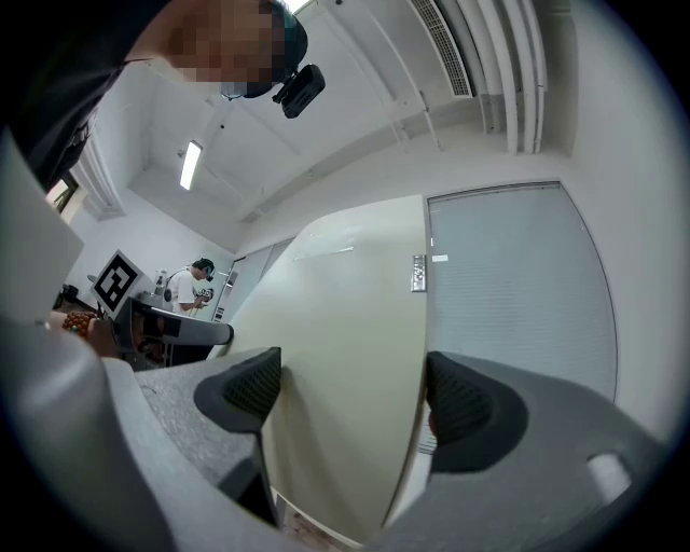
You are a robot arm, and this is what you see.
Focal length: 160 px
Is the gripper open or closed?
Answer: The gripper is open.
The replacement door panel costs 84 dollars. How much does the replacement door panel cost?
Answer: 84 dollars
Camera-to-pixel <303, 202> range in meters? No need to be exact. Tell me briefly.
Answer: 2.4 m or so.
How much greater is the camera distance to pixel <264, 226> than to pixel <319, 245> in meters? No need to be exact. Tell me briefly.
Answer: by 2.9 m
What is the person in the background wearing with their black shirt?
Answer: Their shirt is white, not black.
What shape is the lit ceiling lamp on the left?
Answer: A long, thin rectangle
